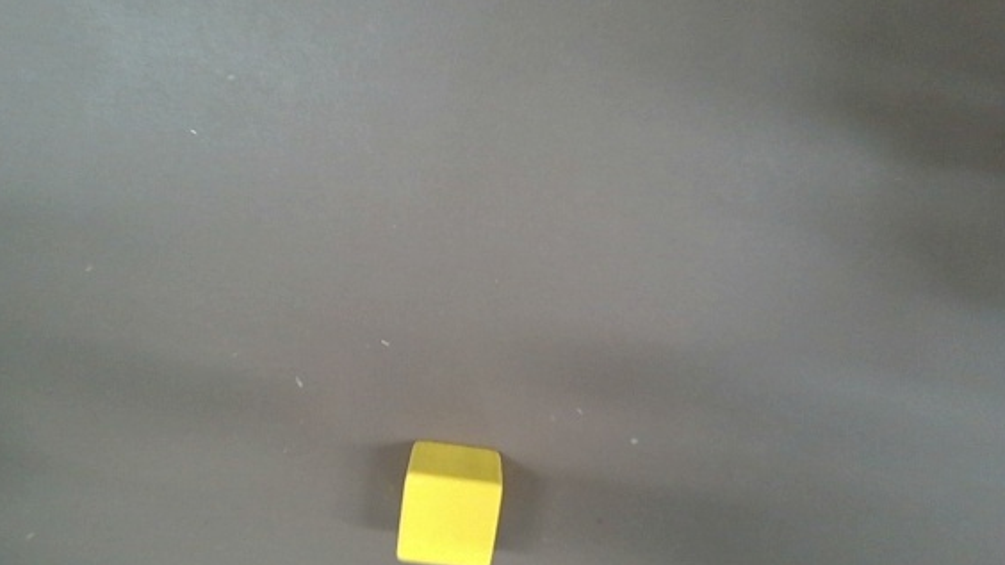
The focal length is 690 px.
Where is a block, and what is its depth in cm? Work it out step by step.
Pixel: (451, 505)
Opposite edges: (401, 499), (499, 513)
Apparent size = sqrt((499 - 401)^2 + (513 - 499)^2) = 99 px
Real size ≈ 5.1 cm
Depth = focal length * real size / apparent size = 690 * 5.1 / 99 = 35.5 cm
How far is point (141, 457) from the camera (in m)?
0.401
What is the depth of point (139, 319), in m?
0.383
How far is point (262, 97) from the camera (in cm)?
35.7
